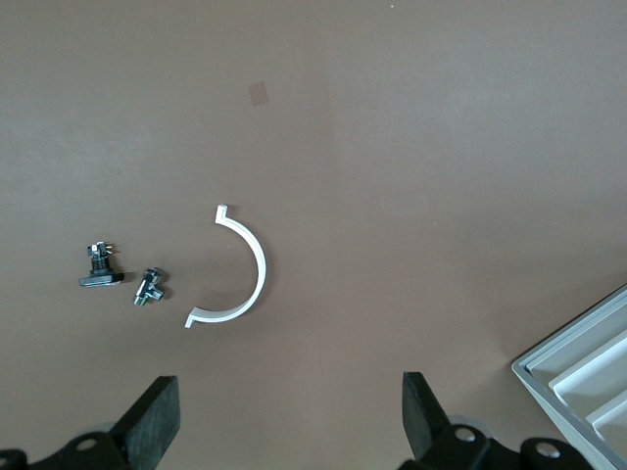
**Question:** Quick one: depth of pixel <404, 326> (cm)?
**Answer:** about 58.4 centimetres

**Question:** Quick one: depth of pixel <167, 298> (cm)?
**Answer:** about 58.5 centimetres

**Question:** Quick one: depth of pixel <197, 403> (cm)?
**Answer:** about 61.5 centimetres

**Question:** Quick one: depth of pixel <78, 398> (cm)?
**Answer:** about 61.7 centimetres

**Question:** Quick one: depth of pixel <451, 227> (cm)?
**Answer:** about 55.6 centimetres

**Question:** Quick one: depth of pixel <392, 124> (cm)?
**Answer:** about 53.4 centimetres

